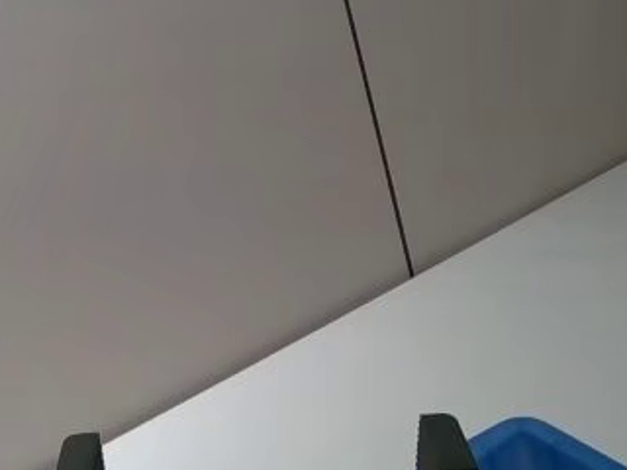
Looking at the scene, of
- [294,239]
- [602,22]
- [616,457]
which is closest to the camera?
[616,457]

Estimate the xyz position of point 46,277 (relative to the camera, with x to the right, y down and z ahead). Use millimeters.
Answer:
(-175, 28, 490)

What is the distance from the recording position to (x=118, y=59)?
1.621 feet

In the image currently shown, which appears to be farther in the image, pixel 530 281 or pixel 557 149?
pixel 557 149

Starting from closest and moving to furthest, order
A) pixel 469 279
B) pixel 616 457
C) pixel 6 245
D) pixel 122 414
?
1. pixel 616 457
2. pixel 6 245
3. pixel 122 414
4. pixel 469 279

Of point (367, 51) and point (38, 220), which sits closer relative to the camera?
point (38, 220)

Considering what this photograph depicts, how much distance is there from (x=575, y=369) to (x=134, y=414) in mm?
296

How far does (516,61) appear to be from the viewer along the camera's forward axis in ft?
2.26

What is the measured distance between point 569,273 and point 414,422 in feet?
0.66

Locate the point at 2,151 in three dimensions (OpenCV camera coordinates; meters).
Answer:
(-0.193, -0.052, 0.460)

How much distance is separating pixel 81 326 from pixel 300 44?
0.26m

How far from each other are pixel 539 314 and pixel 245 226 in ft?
0.72

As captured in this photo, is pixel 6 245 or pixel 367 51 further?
pixel 367 51

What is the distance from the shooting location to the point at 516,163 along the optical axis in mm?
716

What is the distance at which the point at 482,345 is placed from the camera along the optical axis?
1.822ft

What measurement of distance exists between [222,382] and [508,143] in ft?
1.08

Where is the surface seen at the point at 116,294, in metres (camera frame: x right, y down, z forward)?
(-0.136, 0.041, 0.522)

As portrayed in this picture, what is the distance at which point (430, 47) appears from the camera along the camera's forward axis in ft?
2.08

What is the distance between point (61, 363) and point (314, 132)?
0.25 meters

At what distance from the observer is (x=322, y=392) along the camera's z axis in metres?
0.54

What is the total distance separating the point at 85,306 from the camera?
0.51m

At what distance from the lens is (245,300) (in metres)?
0.58

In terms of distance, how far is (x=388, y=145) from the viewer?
632mm
